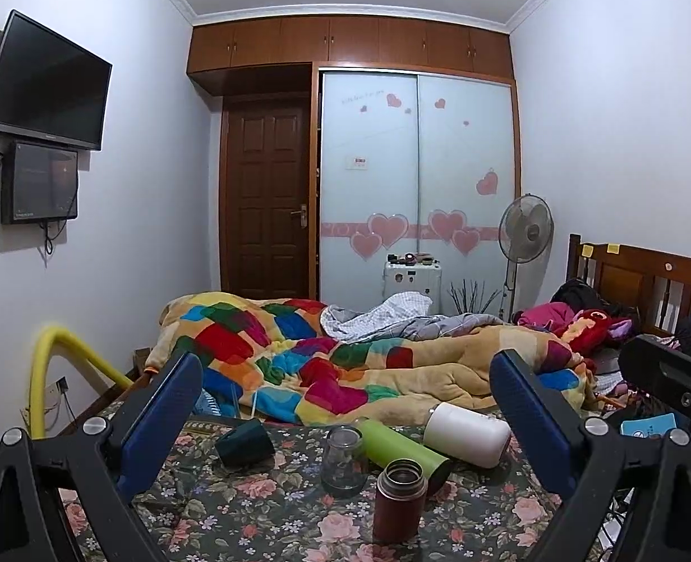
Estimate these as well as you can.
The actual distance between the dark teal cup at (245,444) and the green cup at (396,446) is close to 0.232 m.
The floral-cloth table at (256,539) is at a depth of 0.350 m.
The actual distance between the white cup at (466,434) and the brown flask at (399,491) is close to 0.194 m.
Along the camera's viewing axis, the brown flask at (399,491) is 0.325 m out.
